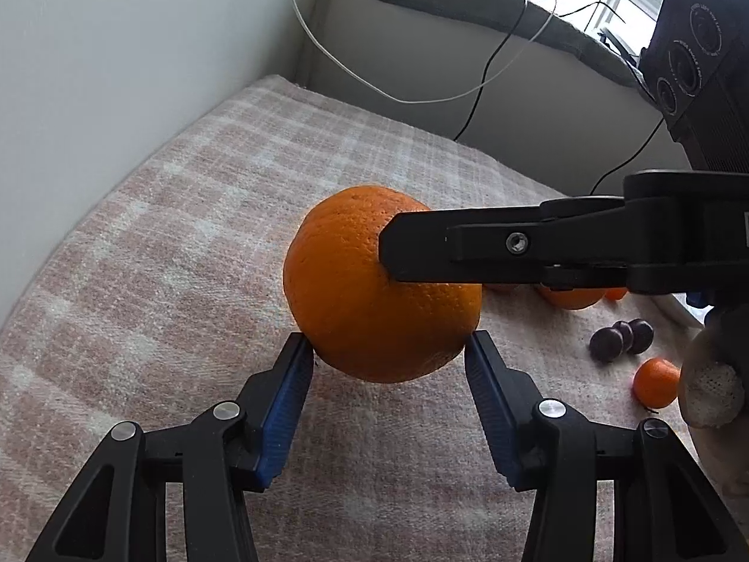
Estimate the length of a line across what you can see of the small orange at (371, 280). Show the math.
True size ≈ 6.7 cm
Edge pixels: (318, 203), (433, 370)
Apparent size = √((433 − 318)² + (370 − 203)²) = 203 px
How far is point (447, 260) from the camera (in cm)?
8.9
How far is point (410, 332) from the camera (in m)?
0.10
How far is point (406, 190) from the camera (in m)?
0.28
